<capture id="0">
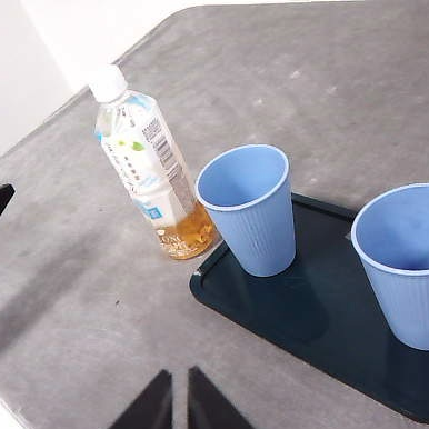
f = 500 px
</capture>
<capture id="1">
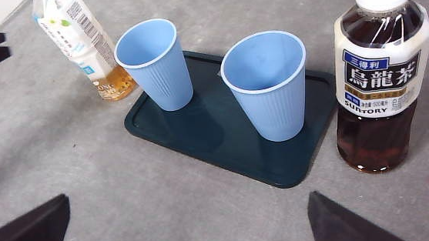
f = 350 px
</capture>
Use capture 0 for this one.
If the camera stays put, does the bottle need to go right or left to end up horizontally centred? right
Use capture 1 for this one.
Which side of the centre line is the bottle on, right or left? right
